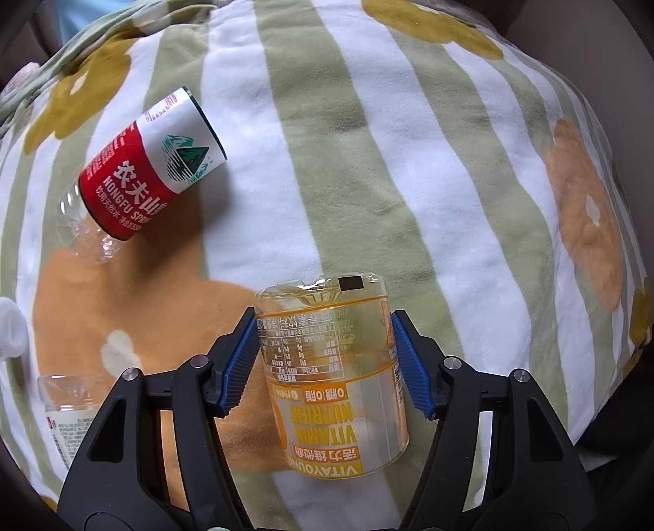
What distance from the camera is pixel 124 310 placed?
0.125 metres

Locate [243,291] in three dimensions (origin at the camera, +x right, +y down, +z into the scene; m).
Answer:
(-0.047, 0.021, 0.136)

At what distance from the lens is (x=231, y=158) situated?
0.511 ft

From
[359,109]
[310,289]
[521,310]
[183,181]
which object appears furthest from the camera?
[359,109]

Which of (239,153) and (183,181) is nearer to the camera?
(183,181)

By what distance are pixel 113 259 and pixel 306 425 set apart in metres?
0.162

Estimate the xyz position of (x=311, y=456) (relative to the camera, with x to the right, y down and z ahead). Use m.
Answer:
(-0.007, 0.083, 0.080)

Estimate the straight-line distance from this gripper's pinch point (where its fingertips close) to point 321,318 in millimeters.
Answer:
41

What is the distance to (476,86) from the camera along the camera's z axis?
0.635ft

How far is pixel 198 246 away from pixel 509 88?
365 mm

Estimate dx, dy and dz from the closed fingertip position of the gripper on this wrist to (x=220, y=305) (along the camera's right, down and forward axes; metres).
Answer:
(-0.060, -0.006, 0.002)

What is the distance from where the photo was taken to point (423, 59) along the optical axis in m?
0.191

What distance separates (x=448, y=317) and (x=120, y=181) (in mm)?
206

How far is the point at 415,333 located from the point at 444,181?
12.4 cm

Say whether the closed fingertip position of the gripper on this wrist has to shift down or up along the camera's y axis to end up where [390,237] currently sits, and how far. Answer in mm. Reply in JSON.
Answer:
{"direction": "up", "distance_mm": 45}

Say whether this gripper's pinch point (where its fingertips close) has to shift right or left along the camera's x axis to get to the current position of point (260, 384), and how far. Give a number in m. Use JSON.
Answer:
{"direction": "left", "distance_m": 0.038}

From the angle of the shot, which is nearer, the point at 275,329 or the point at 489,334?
the point at 275,329

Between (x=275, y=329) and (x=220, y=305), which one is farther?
(x=220, y=305)

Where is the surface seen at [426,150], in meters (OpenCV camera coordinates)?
(0.076, -0.080, 0.174)

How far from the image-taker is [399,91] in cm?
18.3

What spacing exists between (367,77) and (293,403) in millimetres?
240

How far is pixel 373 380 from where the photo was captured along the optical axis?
8.9cm

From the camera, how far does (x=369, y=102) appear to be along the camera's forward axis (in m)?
0.179

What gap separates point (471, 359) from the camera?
0.440 feet

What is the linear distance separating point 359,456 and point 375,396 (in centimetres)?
2.8

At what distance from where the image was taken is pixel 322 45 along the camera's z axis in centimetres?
18.2

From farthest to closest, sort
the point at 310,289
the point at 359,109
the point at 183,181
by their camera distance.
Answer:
the point at 359,109, the point at 183,181, the point at 310,289
